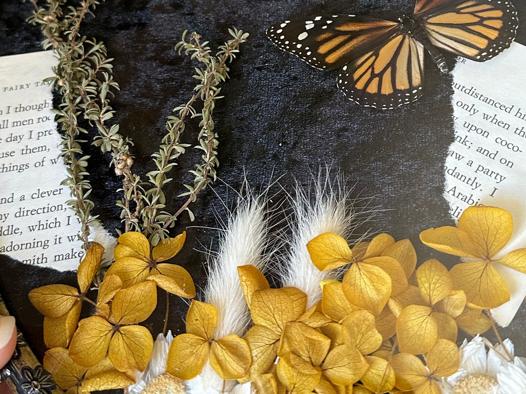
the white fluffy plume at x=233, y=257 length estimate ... 1.7 inches
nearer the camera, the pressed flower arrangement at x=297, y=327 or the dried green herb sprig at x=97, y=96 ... the pressed flower arrangement
